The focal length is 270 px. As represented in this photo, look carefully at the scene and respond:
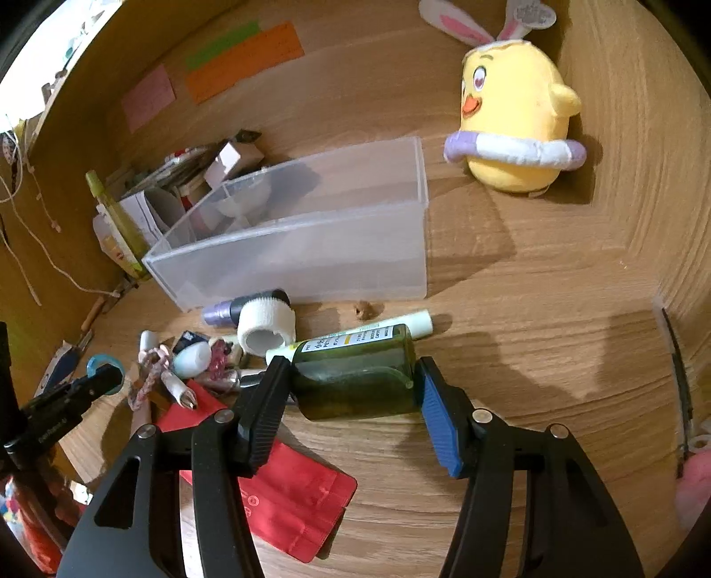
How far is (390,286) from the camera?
0.610 feet

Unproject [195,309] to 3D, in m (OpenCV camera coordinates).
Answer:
(-0.167, 0.015, 0.263)

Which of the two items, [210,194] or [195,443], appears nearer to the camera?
[195,443]

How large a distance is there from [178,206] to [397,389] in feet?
1.333

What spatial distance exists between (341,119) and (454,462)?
0.411 meters

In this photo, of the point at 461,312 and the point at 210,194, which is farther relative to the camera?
the point at 210,194

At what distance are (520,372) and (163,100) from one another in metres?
0.612

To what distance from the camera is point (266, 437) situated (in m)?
0.077

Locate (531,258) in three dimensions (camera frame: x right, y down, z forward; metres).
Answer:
(0.145, -0.030, 0.184)

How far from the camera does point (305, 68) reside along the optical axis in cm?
28.5

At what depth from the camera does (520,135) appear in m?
0.178

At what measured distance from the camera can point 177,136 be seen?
366mm

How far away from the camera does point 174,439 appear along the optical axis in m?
0.066

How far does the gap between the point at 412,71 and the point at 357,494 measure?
1.430 feet

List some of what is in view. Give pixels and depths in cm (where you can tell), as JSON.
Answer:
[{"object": "dark green bottle", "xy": [356, 378], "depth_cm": 10.6}, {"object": "yellow chick plush", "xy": [516, 120], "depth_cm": 17.5}, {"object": "clear plastic bin", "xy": [311, 249]}]

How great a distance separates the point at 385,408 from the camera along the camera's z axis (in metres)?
0.106

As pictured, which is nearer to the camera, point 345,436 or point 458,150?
point 345,436

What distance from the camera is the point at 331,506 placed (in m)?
0.105
